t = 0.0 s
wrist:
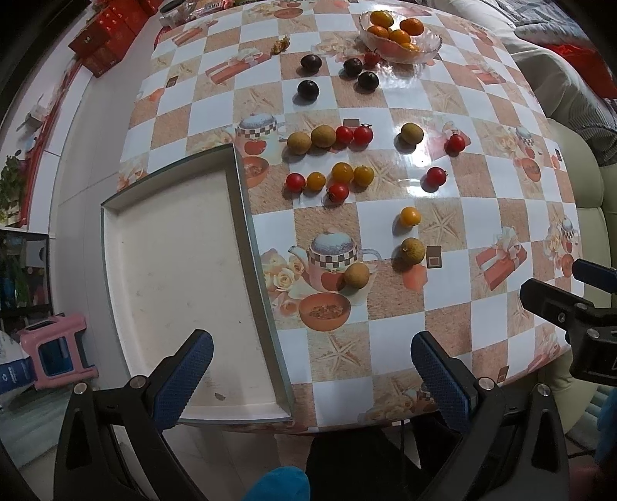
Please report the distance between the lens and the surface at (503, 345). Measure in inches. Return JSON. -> {"answer_in": 9.0}
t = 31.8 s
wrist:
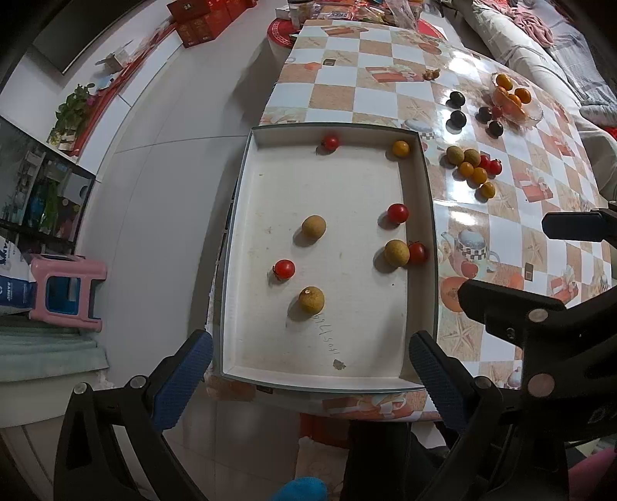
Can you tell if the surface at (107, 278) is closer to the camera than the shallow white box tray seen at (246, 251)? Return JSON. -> {"answer": false}
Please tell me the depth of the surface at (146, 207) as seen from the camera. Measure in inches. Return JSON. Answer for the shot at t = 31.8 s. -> {"answer_in": 37.9}
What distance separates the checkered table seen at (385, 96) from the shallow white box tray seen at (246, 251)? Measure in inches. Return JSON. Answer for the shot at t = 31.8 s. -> {"answer_in": 12.3}
